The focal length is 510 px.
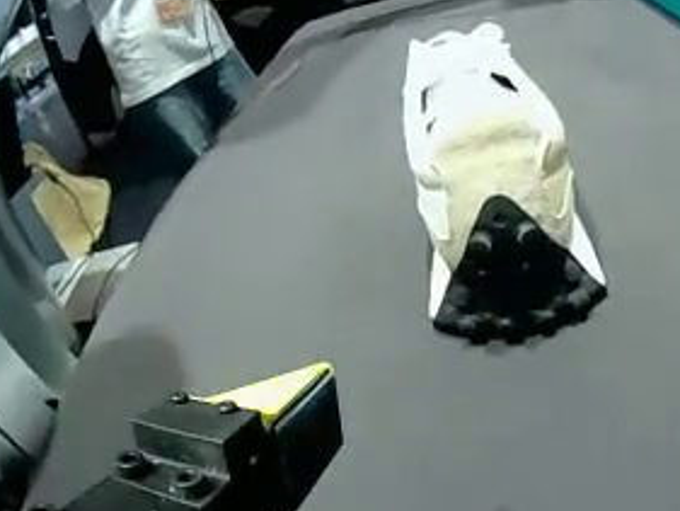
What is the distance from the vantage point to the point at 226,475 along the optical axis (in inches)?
3.16

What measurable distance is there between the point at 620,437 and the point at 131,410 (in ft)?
0.956

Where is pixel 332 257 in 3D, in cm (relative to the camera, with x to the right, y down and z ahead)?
(-0.5, 0.2, 36.0)

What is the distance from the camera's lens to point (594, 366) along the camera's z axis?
213mm

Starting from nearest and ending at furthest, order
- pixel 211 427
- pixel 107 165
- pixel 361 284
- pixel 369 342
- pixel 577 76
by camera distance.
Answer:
pixel 211 427
pixel 369 342
pixel 361 284
pixel 577 76
pixel 107 165

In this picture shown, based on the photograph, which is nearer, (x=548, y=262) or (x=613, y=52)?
(x=548, y=262)

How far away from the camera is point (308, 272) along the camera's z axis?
0.359 metres

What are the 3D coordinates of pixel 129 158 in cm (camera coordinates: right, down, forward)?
(-143.1, -56.3, 316.9)

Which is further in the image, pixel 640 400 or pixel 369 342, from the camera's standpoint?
pixel 369 342

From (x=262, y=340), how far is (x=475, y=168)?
7.21 inches

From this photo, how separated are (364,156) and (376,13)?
0.626 meters

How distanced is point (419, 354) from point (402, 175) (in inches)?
7.40

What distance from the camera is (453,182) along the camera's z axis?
0.210 metres

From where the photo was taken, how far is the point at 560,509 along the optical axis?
172 mm

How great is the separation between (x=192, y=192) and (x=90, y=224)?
1.456 metres

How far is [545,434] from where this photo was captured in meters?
0.201

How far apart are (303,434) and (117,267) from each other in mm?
997

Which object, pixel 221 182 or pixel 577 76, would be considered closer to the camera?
pixel 577 76

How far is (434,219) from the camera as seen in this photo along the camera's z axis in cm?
23.8

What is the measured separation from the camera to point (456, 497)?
19.7 centimetres

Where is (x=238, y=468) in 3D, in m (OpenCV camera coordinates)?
(-0.020, 0.036, 0.084)

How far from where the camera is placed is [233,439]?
3.33 inches

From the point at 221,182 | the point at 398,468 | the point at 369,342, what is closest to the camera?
the point at 398,468
